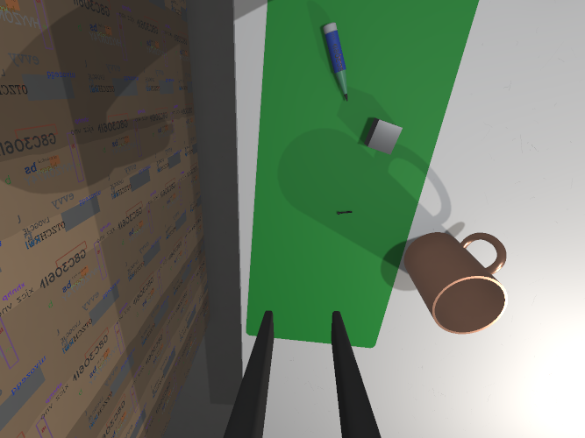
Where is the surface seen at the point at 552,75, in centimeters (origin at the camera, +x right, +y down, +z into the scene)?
(31.6, -17.4, 35.2)

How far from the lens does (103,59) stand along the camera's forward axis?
0.652 meters

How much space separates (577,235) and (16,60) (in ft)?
2.912

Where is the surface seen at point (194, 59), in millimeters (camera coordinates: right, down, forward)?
(-373, -611, 1131)

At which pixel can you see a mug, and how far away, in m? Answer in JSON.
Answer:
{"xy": [450, 266], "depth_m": 0.366}

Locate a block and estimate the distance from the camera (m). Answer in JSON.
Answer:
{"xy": [382, 136], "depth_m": 0.364}

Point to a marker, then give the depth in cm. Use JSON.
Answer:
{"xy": [336, 55], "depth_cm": 33.9}

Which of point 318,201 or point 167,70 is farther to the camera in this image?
point 167,70

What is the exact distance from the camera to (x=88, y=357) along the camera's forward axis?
670 mm

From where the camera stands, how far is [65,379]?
607mm

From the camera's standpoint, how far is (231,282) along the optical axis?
61.03 inches

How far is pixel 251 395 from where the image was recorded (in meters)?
0.092

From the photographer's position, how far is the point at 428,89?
0.363 metres

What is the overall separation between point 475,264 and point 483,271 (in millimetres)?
17

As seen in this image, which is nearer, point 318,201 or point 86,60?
point 318,201

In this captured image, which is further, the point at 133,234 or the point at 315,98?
the point at 133,234

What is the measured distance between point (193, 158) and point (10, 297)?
33.31 inches

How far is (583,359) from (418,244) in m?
0.422

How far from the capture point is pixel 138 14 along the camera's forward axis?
76.9 cm

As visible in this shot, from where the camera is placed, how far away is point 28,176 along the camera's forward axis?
0.493 m
